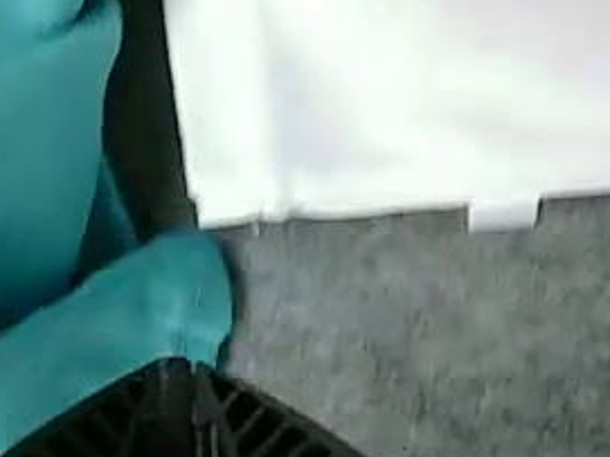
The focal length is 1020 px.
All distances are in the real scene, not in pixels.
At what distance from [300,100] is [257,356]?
59 millimetres

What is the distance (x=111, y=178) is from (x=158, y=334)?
33 mm

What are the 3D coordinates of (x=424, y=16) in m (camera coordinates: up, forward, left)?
(0.042, 0.204, -0.023)

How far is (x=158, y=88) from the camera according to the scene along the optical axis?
0.21 meters

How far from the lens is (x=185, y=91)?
0.21 meters

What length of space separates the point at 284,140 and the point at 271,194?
1.2 cm

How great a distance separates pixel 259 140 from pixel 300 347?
1.91 inches

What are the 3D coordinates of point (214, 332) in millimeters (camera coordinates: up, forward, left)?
(-22, 215, 19)

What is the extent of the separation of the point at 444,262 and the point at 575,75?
0.05 metres

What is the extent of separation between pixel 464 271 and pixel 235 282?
5.0 centimetres

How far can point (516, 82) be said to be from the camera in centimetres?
21.0

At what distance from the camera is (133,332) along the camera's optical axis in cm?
19.8

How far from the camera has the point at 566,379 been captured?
0.23 meters

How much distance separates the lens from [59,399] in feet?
0.61

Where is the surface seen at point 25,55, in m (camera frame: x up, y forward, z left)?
(0.027, 0.159, 0.044)

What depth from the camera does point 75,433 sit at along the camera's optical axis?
113mm

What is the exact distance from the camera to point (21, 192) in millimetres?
172

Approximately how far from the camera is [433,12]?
8.03 inches
